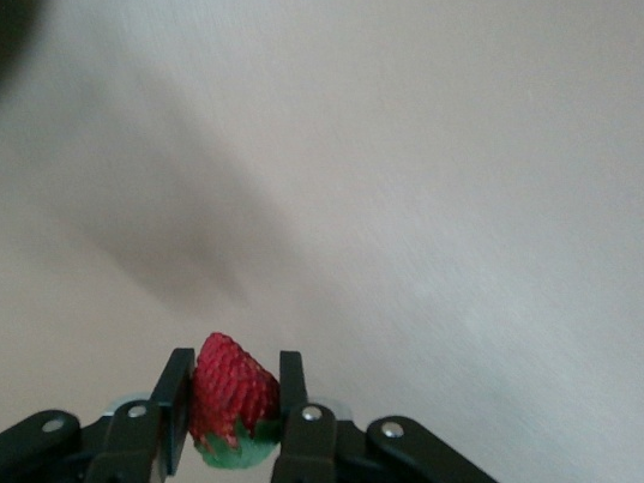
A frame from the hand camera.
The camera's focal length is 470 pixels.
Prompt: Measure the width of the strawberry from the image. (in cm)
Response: Around 2.7 cm

